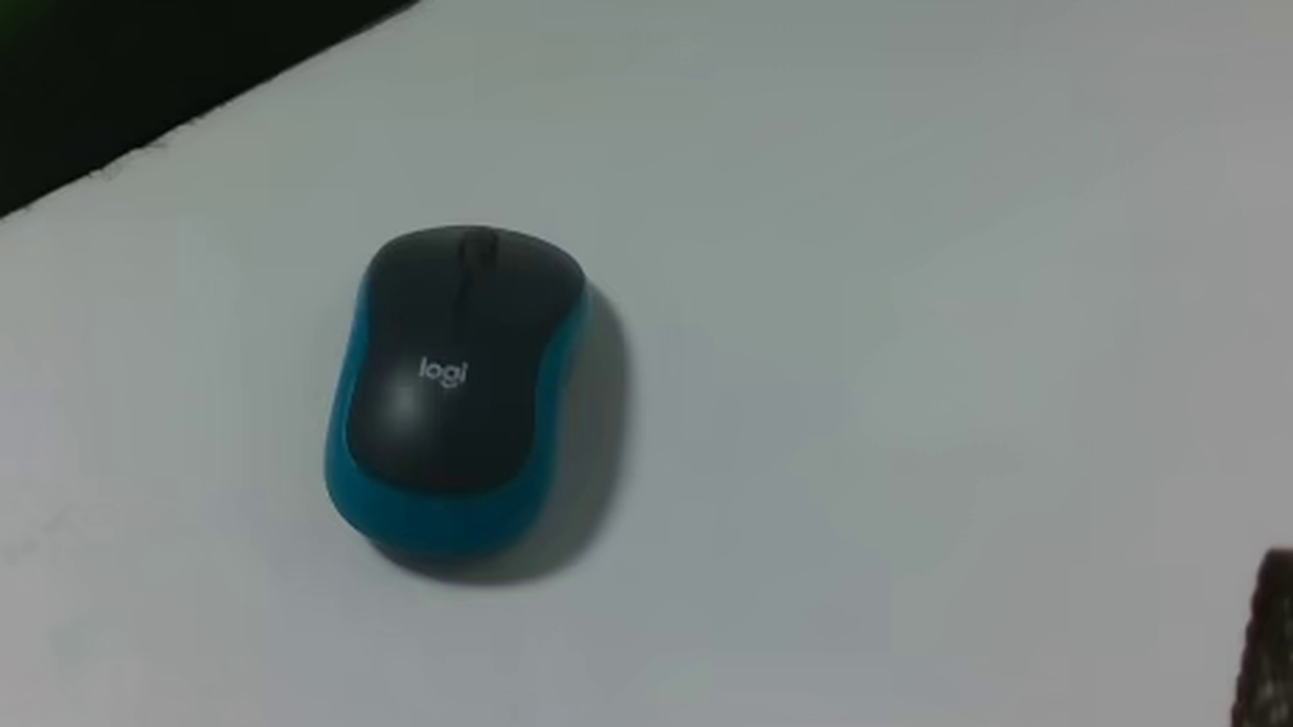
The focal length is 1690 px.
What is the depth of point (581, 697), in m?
0.38
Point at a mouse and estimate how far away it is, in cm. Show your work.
Pixel: (469, 310)
Edges: (344, 369), (559, 415)
Size in pixels = √((559 - 344)² + (415 - 369)²) = 220 px
Physical size ≈ 5.1 cm
Distance from the camera = focal length × physical size / size in pixels = 1690 × 5.1 / 220 = 39.2 cm
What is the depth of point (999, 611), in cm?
39.7
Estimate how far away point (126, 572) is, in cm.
40.2
